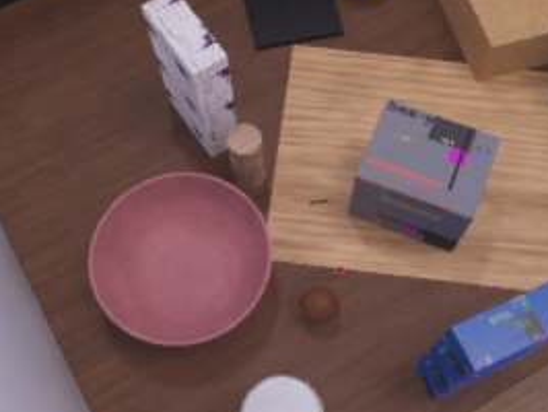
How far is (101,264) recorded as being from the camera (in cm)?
67.7

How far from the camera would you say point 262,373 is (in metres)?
0.672

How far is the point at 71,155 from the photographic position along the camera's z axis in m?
0.772

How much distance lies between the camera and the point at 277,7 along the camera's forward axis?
0.836m

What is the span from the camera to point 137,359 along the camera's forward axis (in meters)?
0.681

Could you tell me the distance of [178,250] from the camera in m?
0.721

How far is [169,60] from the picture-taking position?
0.674m

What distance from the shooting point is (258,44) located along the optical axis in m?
0.815
